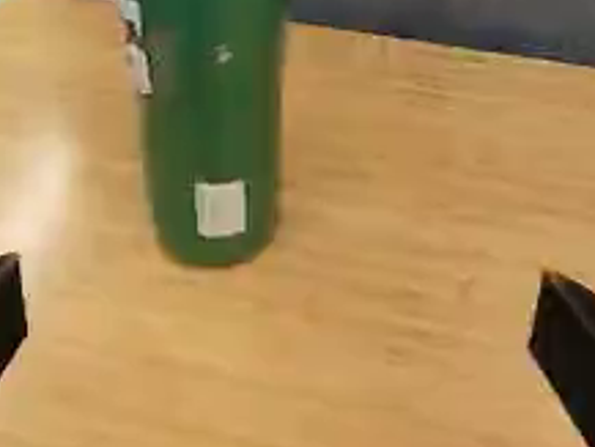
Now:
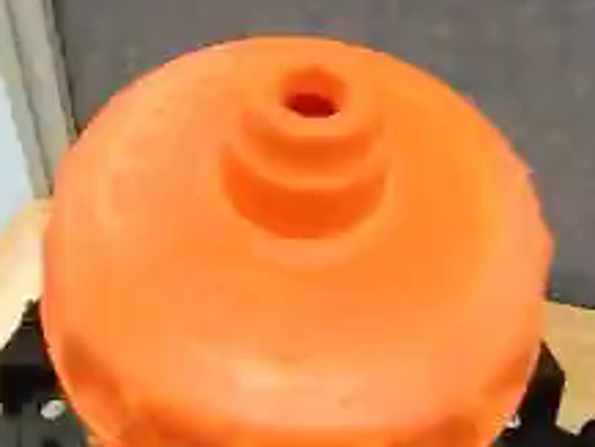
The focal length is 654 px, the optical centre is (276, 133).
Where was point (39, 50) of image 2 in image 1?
out of view
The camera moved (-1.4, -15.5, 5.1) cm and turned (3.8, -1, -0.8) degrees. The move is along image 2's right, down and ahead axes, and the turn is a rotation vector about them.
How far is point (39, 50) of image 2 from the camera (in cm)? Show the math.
Match in image 1: out of view, so can't triangulate
Estimated depth ≈ 47.4 cm
